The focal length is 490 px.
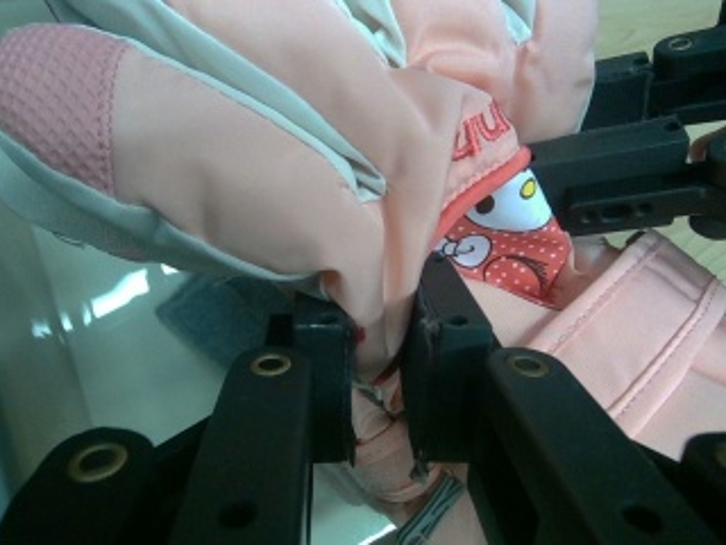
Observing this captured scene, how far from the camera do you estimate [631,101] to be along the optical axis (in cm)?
12.3

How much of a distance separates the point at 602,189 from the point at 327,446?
0.08 metres

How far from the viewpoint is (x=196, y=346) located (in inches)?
8.46

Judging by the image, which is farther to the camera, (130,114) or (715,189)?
(715,189)

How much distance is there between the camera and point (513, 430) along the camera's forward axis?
62 millimetres

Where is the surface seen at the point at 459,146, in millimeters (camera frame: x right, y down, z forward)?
(17, -22, 88)

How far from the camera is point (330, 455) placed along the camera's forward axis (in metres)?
0.08

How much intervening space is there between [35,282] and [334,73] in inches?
7.09

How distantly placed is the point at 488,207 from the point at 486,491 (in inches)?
2.06

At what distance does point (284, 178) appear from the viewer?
0.07 meters

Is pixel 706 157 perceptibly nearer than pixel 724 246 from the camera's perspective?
Yes

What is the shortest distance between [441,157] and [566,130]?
0.05m

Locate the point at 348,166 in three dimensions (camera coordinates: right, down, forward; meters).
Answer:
(-0.003, -0.018, 0.083)

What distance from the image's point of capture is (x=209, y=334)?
219 mm

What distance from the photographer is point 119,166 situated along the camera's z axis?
0.220ft

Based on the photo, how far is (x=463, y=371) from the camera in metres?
0.08

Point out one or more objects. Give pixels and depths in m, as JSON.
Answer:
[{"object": "glove", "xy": [277, 160], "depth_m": 0.075}]

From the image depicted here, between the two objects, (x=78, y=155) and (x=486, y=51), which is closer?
(x=78, y=155)
